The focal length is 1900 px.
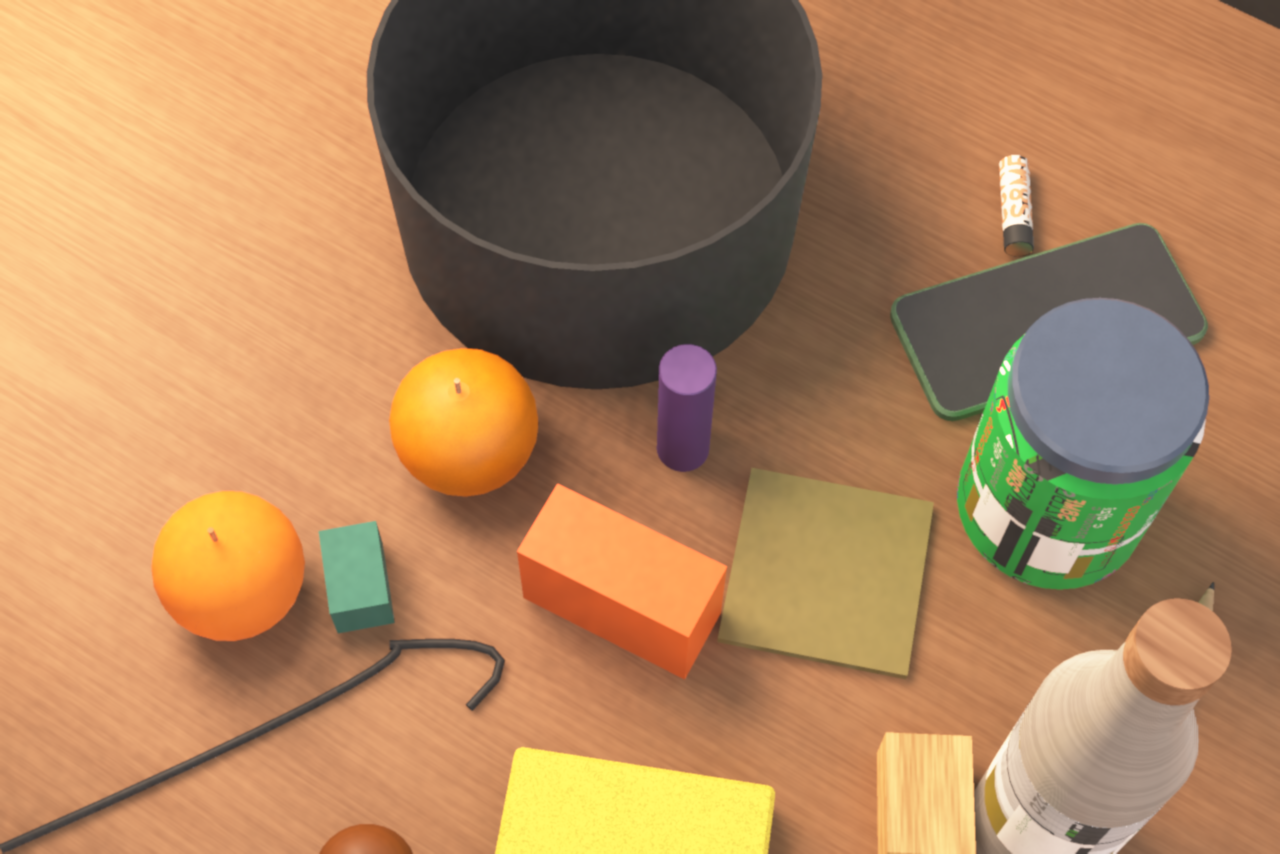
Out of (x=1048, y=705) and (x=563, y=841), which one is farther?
(x=563, y=841)

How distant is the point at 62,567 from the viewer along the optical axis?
85.3 cm

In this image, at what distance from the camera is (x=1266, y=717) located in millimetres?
826

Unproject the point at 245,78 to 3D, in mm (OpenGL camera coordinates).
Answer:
(-202, 178, -969)

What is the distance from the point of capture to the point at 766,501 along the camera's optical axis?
2.832 ft

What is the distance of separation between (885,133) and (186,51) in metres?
0.361

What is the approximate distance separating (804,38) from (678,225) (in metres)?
0.123

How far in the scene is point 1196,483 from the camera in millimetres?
874

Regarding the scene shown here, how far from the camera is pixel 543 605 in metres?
0.842

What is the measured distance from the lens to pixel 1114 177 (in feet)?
3.107

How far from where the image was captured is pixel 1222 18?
3.249 feet

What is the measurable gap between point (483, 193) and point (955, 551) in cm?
28.9

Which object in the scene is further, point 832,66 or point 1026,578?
point 832,66

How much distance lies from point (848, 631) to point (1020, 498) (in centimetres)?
10.3

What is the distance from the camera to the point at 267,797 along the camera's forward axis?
2.650 feet

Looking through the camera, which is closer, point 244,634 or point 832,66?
point 244,634

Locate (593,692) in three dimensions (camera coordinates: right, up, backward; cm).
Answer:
(-2.0, -11.6, -82.9)
